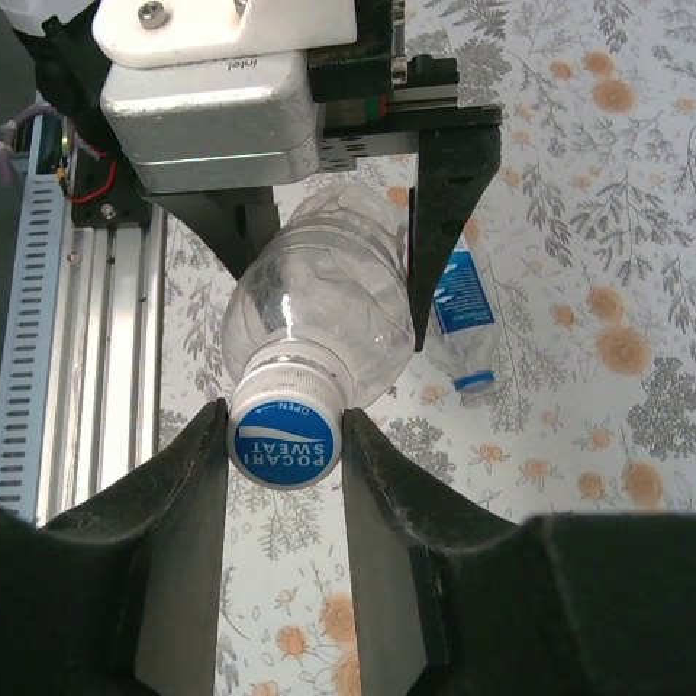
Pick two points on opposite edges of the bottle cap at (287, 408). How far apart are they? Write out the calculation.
Physical size ≈ 3.3 cm
Edge pixels: (278, 489), (294, 358)
Apparent size = √((294 − 278)² + (489 − 358)²) = 132 px
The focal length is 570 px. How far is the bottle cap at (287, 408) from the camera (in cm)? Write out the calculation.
Depth = focal length × physical size / apparent size = 570 × 3.3 / 132 = 14.2 cm
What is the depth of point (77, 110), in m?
0.445
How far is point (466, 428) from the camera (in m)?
0.448
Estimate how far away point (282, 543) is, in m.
0.423
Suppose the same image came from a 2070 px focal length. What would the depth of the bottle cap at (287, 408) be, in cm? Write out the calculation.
Depth = focal length × physical size / apparent size = 2070 × 3.3 / 132 = 51.8 cm
